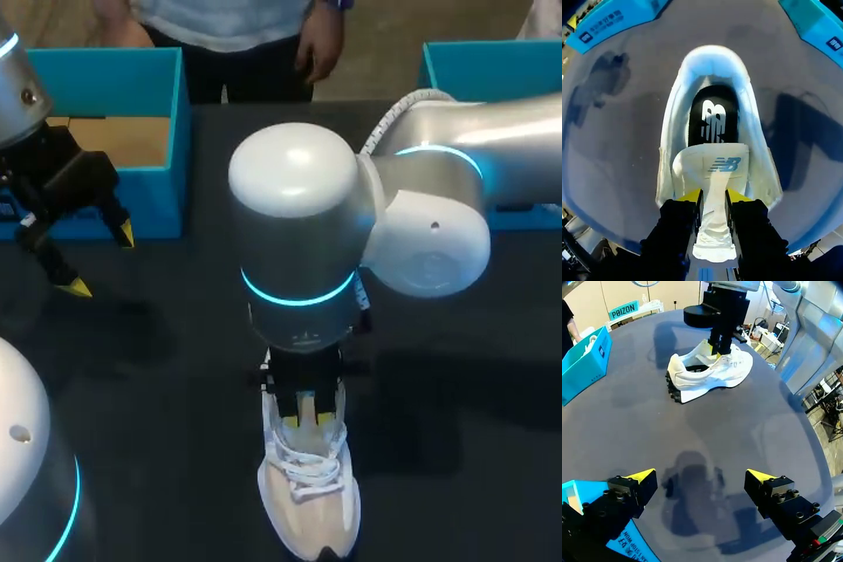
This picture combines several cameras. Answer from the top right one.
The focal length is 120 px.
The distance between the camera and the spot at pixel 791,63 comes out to 174 mm.
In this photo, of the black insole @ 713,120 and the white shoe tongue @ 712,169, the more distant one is the black insole.
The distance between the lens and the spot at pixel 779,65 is 176 mm.
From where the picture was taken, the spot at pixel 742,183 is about 106 mm away.
